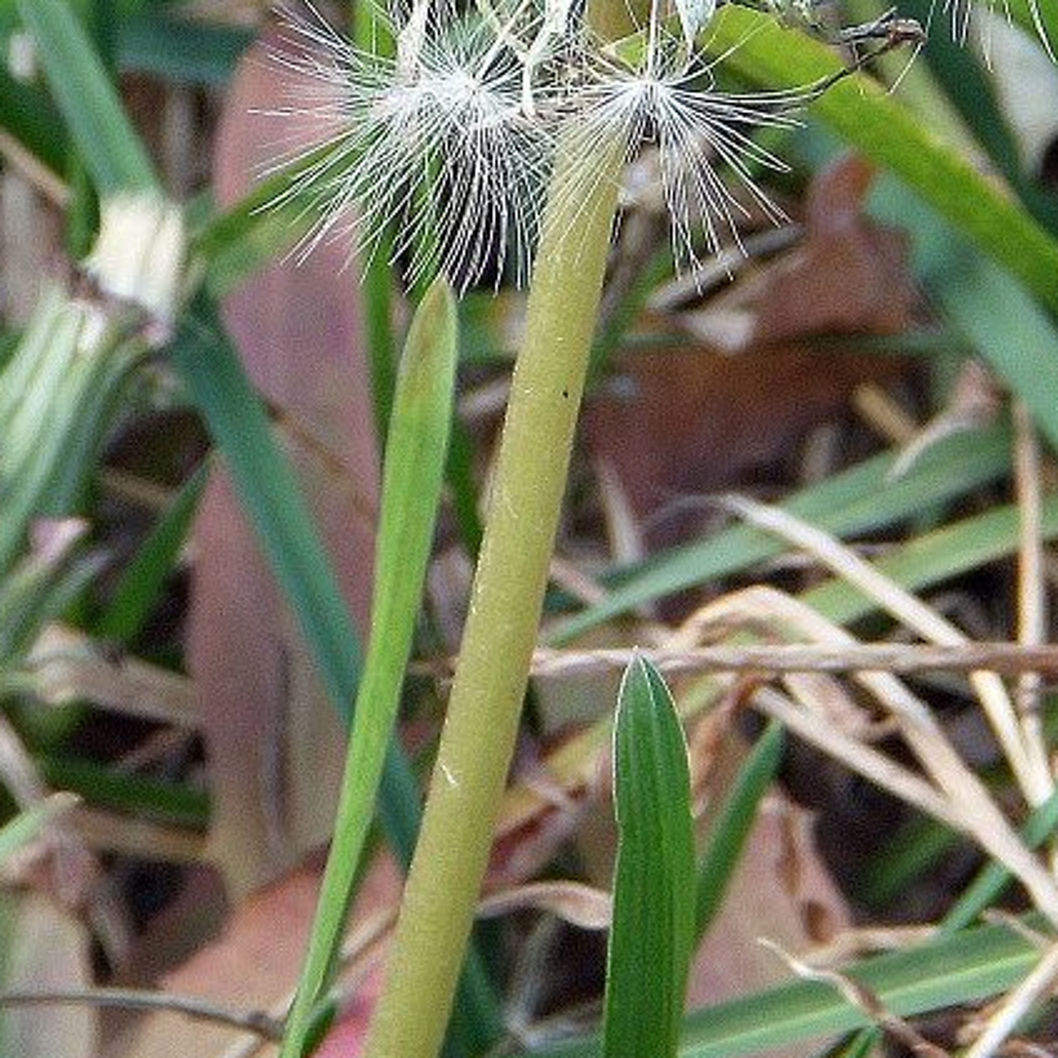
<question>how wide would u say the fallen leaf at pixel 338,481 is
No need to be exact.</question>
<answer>~0.01m.</answer>
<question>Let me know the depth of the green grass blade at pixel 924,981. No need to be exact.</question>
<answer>~0.16m.</answer>
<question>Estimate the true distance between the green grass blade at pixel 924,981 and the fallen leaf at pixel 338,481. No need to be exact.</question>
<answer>~0.04m.</answer>
